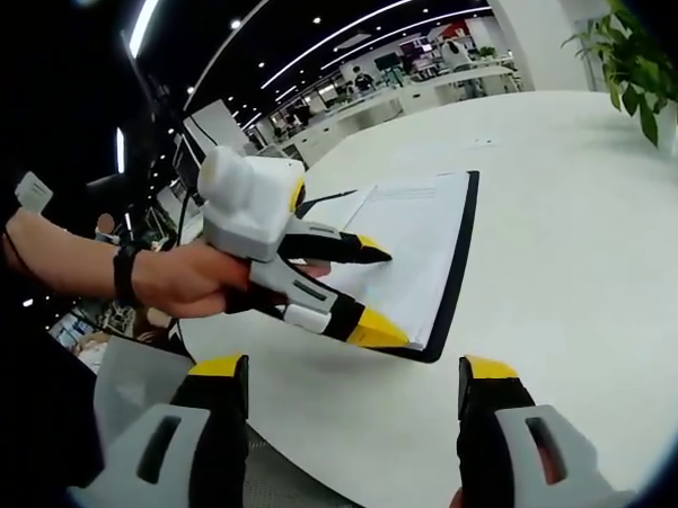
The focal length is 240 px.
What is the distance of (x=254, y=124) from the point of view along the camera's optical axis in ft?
16.126

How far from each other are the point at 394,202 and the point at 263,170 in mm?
269

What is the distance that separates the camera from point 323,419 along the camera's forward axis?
7.04 inches

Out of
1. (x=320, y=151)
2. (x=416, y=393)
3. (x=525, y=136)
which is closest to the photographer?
(x=416, y=393)

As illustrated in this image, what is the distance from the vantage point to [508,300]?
171 mm

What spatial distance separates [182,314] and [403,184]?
39.2 centimetres

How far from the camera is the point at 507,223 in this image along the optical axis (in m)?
0.231

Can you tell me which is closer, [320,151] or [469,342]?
[469,342]

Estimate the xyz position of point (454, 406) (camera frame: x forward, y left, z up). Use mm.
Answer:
(136, -84, -113)

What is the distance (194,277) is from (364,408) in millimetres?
177

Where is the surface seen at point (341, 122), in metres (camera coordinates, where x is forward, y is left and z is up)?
(2.494, -0.014, 1.546)

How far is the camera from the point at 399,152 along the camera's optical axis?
22.69 inches

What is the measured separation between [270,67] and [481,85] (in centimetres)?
443.2

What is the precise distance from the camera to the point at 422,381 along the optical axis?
0.541 feet

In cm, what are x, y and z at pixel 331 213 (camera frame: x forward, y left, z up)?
(48.4, 1.6, 8.3)

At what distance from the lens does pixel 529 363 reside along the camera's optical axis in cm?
12.3

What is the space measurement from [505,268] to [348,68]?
6458mm

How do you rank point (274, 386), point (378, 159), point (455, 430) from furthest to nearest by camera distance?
point (378, 159) > point (274, 386) > point (455, 430)

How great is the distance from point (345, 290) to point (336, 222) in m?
0.183

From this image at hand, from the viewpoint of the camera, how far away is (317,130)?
2.703 m

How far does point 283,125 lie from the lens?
16.652 feet

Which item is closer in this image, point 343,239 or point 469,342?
point 469,342
